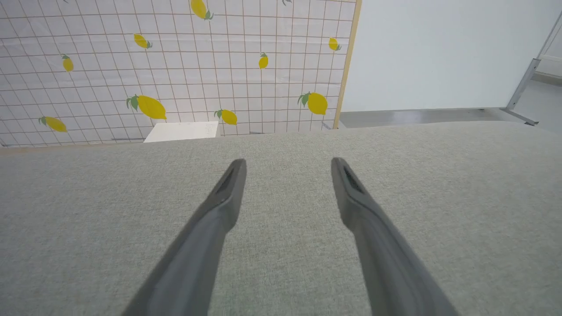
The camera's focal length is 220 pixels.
(1) Could you check which is nearer to the camera, the lemon-patterned tiled wall at (176, 66) or pixel (330, 287)?
Solution: pixel (330, 287)
(2) Tell which is farther away: pixel (390, 204) or pixel (158, 158).
Solution: pixel (158, 158)
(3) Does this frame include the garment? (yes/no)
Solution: no
